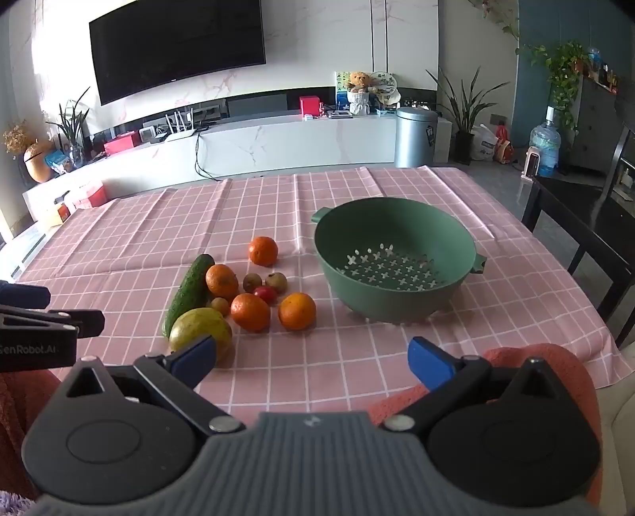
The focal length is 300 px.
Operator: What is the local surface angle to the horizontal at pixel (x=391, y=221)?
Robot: 76°.
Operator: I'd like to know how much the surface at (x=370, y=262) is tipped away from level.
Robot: 6°.
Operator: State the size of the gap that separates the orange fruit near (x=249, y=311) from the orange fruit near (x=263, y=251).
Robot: 90 mm.
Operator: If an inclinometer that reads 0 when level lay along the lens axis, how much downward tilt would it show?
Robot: 38°.
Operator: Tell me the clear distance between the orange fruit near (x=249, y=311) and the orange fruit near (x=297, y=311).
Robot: 12 mm.
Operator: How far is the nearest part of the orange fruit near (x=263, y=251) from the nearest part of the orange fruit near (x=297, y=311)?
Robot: 100 mm.
